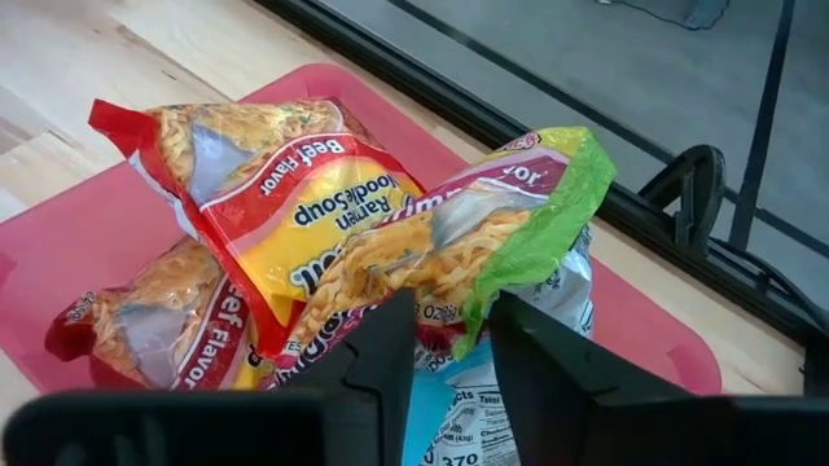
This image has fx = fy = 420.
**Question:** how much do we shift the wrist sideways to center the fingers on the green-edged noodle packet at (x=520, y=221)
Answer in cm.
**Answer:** Right by 1.7 cm.

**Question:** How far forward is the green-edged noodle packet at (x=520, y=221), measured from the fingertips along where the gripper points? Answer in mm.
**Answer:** 9 mm.

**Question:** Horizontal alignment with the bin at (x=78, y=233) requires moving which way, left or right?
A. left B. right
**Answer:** A

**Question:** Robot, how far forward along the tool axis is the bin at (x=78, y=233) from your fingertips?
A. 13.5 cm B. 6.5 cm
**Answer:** B

